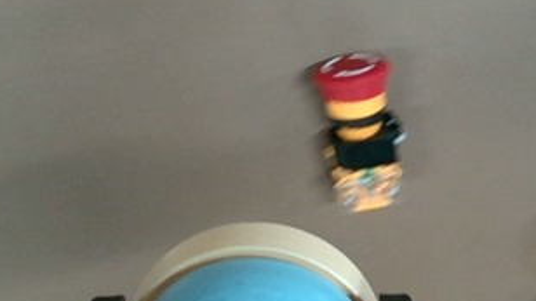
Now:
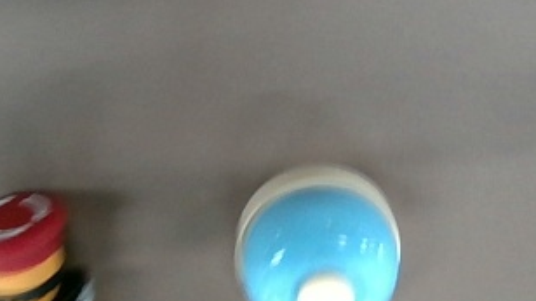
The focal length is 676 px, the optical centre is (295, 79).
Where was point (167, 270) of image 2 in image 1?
[445, 108]
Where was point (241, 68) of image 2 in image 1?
out of view
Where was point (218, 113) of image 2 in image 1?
out of view
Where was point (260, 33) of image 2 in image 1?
out of view
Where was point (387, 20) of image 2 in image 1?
out of view
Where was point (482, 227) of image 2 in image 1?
out of view
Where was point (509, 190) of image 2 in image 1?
out of view
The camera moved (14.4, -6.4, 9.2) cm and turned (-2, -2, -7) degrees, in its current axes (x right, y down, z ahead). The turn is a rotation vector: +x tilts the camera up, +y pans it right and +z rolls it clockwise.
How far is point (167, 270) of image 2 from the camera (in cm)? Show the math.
Match in image 1: (445, 108)
Lens distortion: small
Corrected for the turn = (445, 108) rotated by (2, 2, 7) degrees = (466, 104)
Parallax in x = 466 - 167 = 299 px
Pixels from centre = 466 - 295 = 171 px
Depth = (focal length * move right - pixels from centre * move ahead) / parallax = (676 * 14.4 - 171 * 9.2) / 299 = (9734.4 - 1573.2) / 299 = 8161.2 / 299 = 27.3 cm
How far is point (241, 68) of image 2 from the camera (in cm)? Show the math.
Match in image 1: out of view, so can't triangulate
Depth by eye: about 24.8 cm
